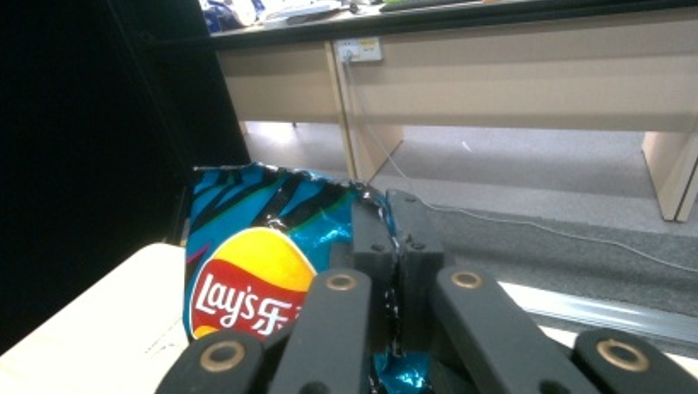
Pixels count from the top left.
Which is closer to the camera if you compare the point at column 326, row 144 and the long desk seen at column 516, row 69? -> That's the long desk seen at column 516, row 69.
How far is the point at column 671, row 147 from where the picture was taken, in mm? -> It's about 1288 millimeters away.
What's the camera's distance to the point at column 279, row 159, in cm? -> It's 217.8 centimeters away.
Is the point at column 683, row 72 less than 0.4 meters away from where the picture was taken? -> no
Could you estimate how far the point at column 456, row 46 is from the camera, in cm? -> 125.3 centimeters or so.
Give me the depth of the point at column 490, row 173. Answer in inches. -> Looks like 67.9 inches.
